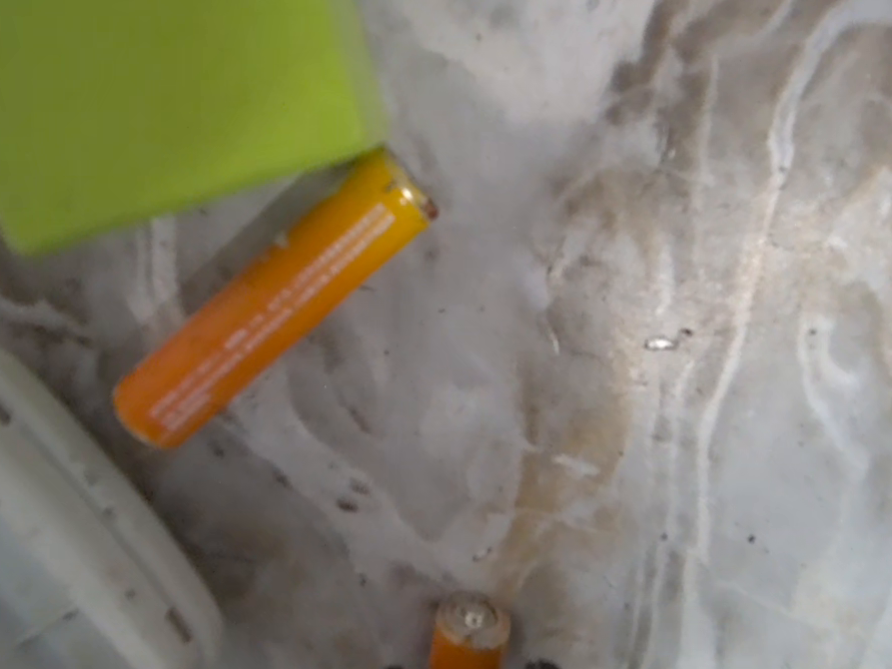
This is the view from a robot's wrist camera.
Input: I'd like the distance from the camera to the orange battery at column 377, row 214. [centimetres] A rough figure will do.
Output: 7 centimeters
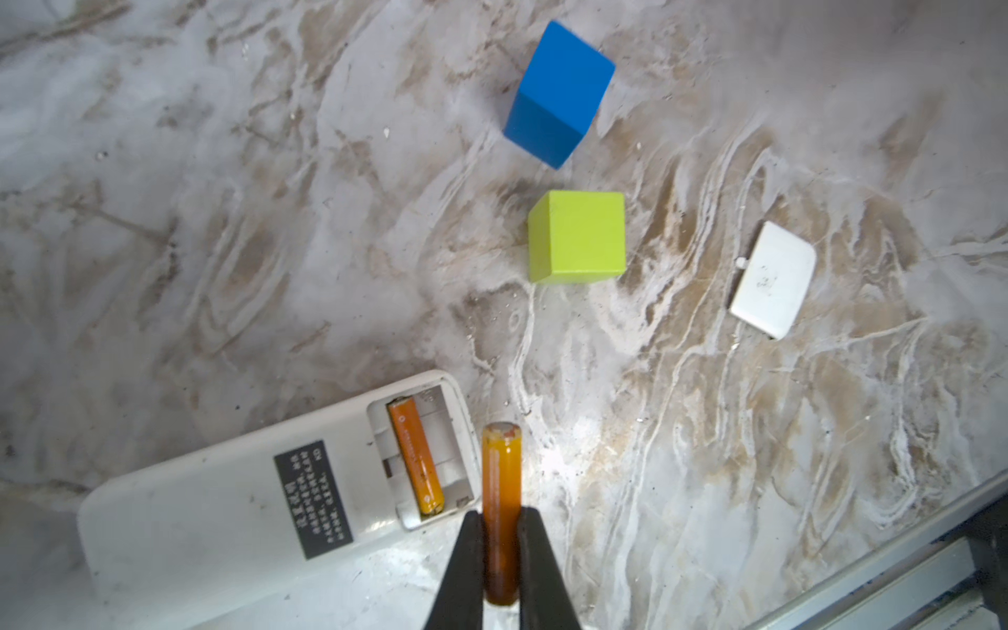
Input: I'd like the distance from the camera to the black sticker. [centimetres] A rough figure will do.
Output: 13 centimeters
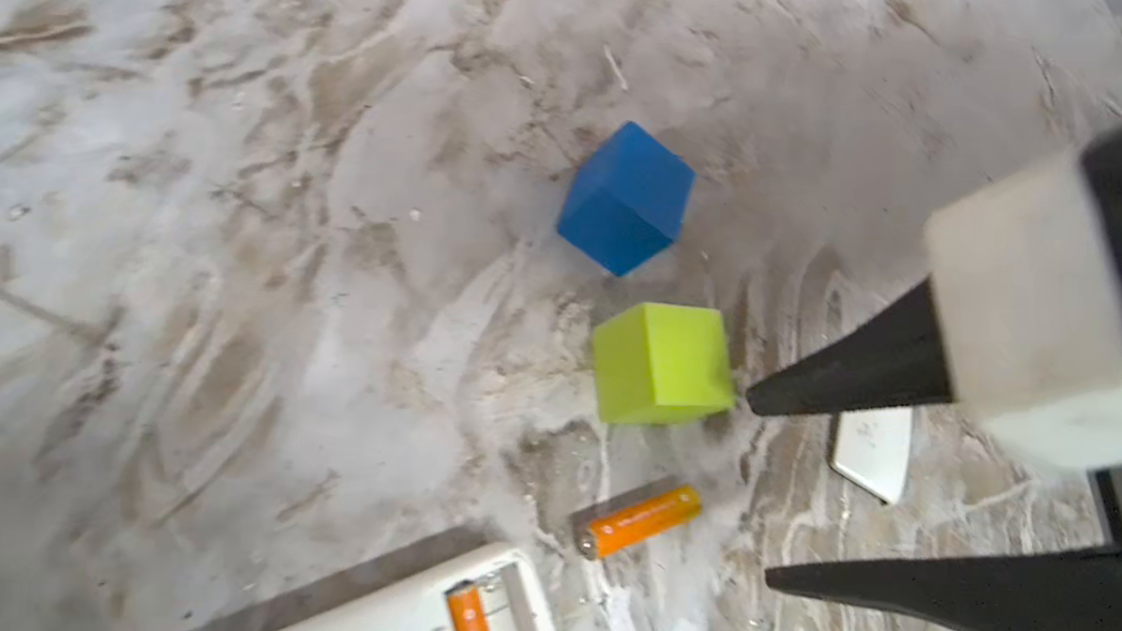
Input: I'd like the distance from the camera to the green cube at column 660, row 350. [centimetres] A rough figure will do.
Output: 21 centimeters
